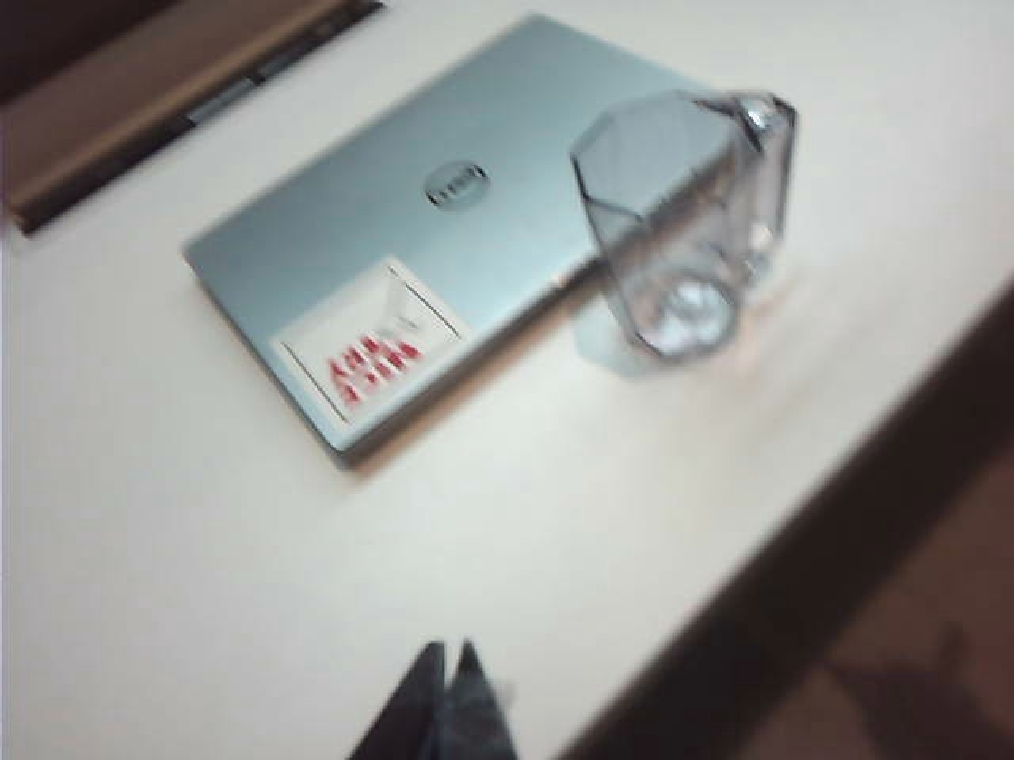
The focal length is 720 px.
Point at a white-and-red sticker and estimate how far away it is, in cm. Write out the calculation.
Pixel: (368, 339)
Edge pixels: (308, 386), (428, 290)
Span in the image = √((428 − 308)² + (386 − 290)²) = 154 px
Real span ≈ 8.5 cm
Depth = focal length × real span ÷ span in the image = 720 × 8.5 ÷ 154 = 39.7 cm
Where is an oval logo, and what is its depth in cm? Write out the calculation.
Pixel: (460, 182)
Edge pixels: (425, 185), (487, 185)
Span in the image = 487 − 425 = 62 px
Real span ≈ 4.2 cm
Depth = focal length × real span ÷ span in the image = 720 × 4.2 ÷ 62 = 48.8 cm
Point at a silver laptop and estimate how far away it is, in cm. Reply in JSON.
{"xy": [385, 265], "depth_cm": 43.1}
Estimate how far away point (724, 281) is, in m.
0.365
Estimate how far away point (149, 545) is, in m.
0.377
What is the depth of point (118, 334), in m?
0.483
